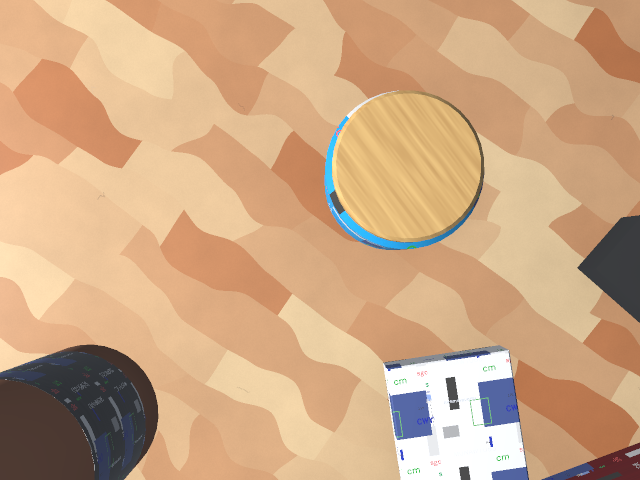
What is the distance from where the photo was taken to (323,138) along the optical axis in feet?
1.809

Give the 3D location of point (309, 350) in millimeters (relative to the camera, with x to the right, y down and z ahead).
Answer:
(-7, 70, 549)

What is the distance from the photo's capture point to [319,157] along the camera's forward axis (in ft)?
1.809

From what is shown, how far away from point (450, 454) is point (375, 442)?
0.052 metres

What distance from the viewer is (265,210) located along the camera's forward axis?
55.1cm

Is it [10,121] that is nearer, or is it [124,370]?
[124,370]

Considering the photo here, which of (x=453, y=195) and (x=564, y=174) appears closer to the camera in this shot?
(x=453, y=195)

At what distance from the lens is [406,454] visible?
51.8 centimetres

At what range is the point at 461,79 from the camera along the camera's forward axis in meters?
0.552

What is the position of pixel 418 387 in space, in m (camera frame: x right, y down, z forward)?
(0.059, 0.088, 0.518)

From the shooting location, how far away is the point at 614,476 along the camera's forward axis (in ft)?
1.662

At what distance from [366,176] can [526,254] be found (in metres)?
0.158

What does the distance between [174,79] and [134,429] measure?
0.721 feet

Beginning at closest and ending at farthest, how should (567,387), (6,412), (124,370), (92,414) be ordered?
(6,412) < (92,414) < (124,370) < (567,387)

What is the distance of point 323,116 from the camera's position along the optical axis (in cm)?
55.2

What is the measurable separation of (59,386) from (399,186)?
0.193 m

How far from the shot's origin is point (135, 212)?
0.551m
